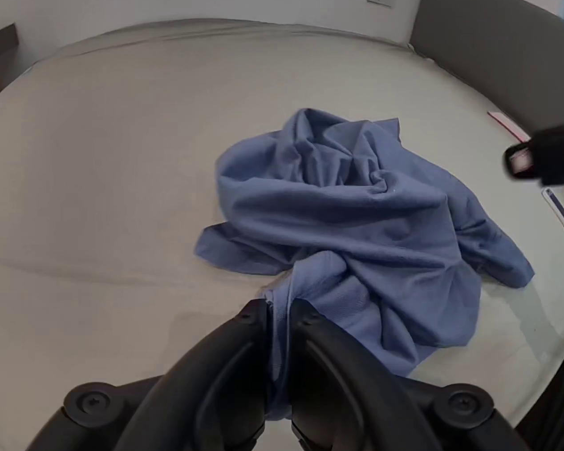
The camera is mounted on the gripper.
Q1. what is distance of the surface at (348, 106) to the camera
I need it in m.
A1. 0.445 meters.

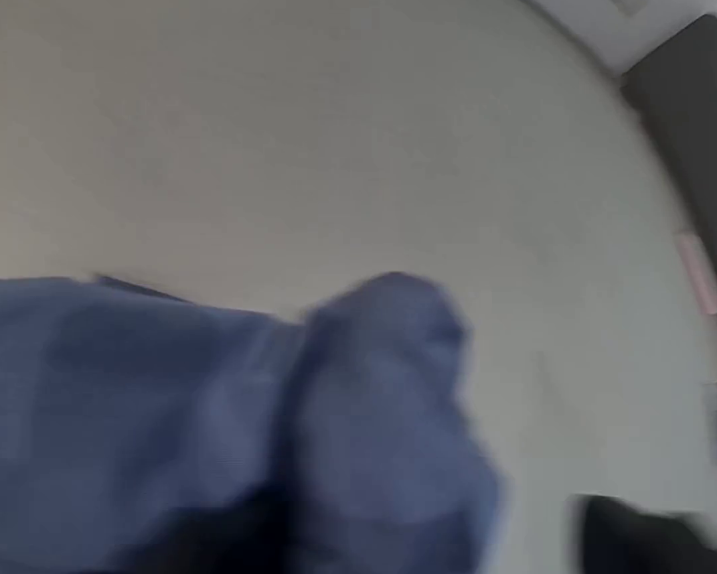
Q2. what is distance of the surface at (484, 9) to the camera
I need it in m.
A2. 0.554 meters.

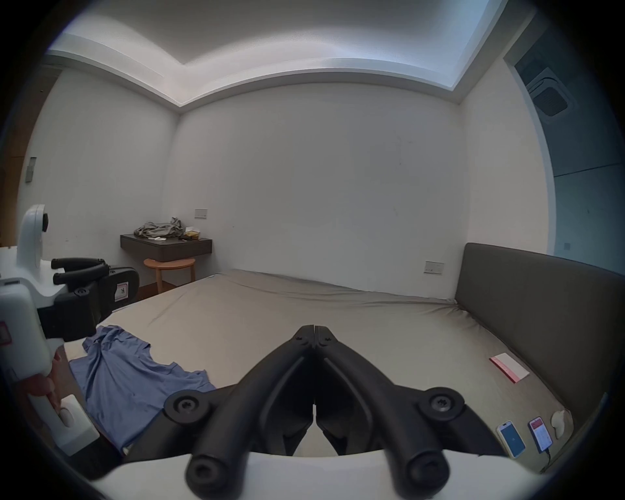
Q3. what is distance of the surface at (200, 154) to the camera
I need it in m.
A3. 1.620 meters.

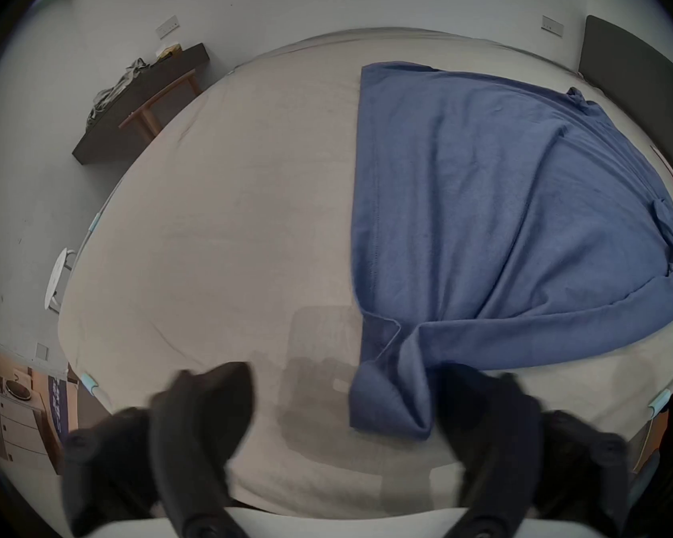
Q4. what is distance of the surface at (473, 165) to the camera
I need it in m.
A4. 0.165 meters.

